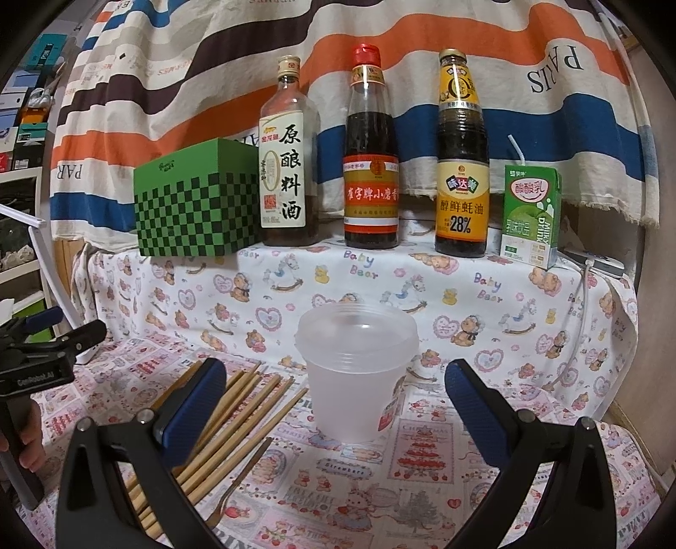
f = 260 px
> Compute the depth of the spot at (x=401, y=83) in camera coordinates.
0.242m
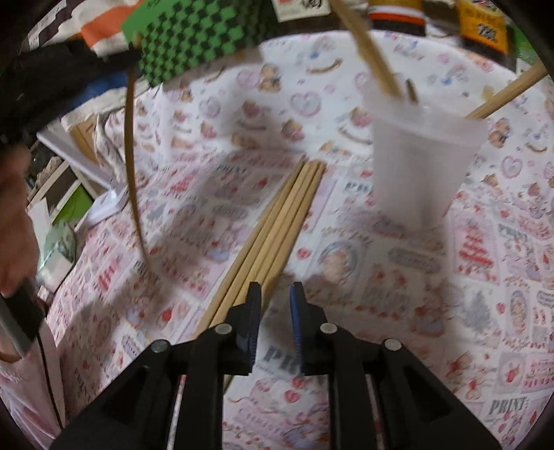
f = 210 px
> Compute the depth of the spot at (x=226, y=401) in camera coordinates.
0.102m
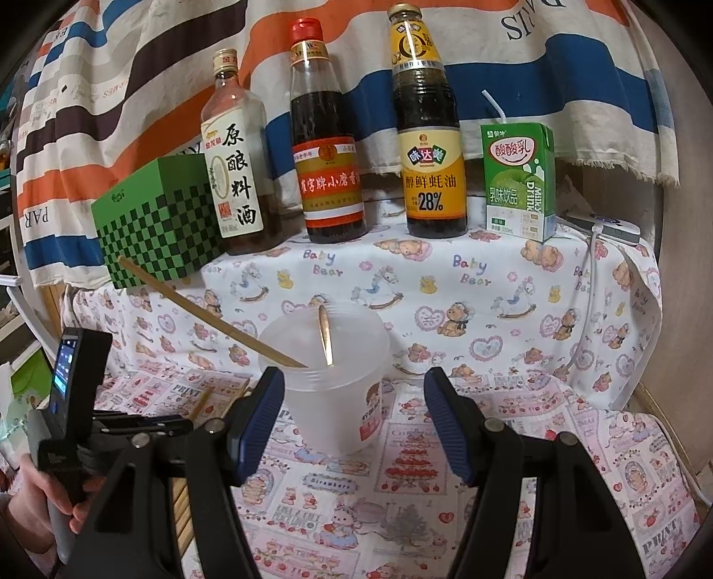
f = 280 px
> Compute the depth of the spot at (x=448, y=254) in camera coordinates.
0.218m
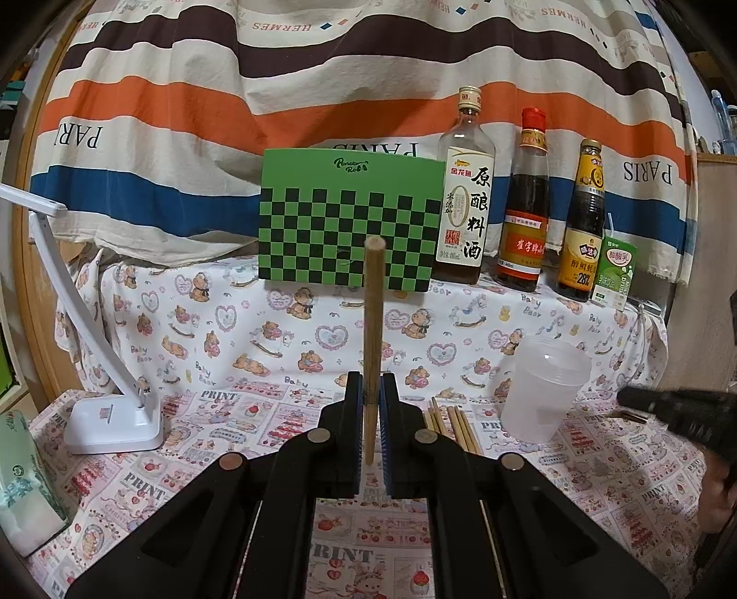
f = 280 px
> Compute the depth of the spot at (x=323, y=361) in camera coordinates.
0.327m
